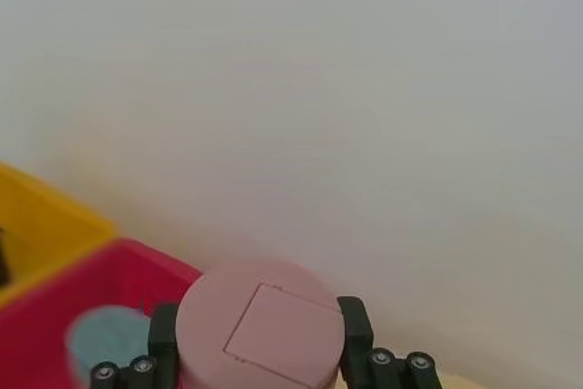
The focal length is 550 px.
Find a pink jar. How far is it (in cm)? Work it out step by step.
Pixel: (256, 348)
Edge pixels: (177, 347), (342, 347)
Size in pixels = 342 − 177 = 165 px
Actual size ≈ 4.6 cm
Distance = focal length × actual size / size in pixels = 550 × 4.6 / 165 = 15.3 cm
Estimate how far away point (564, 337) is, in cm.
32.3
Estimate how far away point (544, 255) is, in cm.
31.2
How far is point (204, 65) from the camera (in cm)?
40.4
